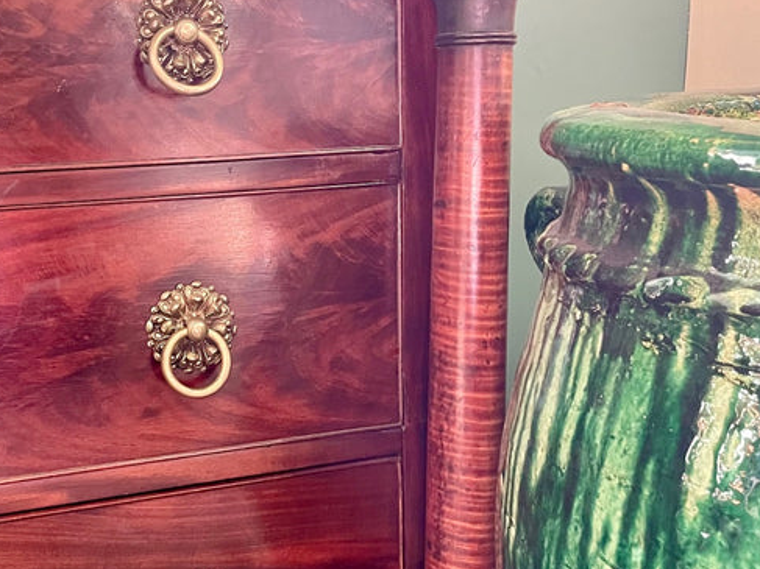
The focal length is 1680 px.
- 100 millimeters wide hole, the gold colored metal hardware at (192, 337) pass or not
True or false?
- True
- Where along the depth axis is the gold colored metal hardware at (192, 337), counting from the camera? Use millimetres.
- ~1144 millimeters
